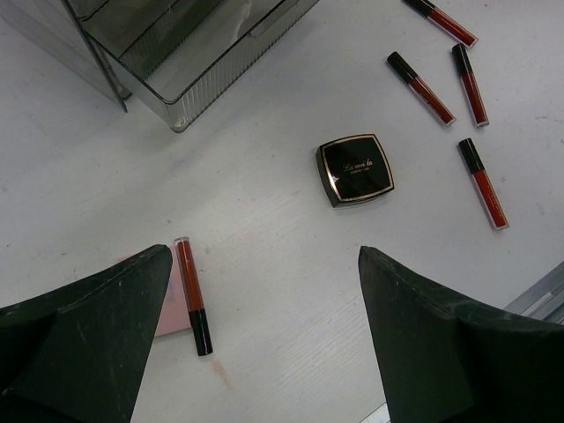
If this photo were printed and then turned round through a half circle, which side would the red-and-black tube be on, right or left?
right
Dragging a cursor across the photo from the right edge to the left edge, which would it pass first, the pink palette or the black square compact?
the black square compact
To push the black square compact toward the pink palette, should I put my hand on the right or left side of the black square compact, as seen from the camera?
right
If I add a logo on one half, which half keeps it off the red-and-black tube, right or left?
right
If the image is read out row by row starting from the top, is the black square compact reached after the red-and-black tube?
no
